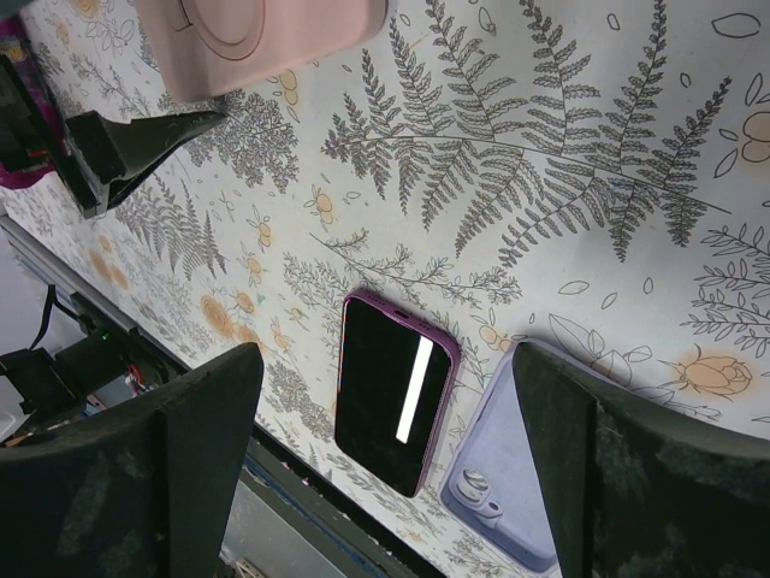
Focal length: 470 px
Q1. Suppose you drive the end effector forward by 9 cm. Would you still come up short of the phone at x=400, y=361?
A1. No

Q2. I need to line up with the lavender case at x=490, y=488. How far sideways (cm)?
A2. Estimate: 5.9 cm right.

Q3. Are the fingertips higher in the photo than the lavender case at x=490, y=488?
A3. Yes.

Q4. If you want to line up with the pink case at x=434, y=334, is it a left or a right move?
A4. Pretty sure it's right.

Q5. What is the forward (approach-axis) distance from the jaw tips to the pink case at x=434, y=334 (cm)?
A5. 5.4 cm from the fingertips.

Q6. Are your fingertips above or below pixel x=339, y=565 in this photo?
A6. The fingertips appear above pixel x=339, y=565 in the photo.

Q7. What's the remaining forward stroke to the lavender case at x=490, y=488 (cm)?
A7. Around 0.7 cm forward.

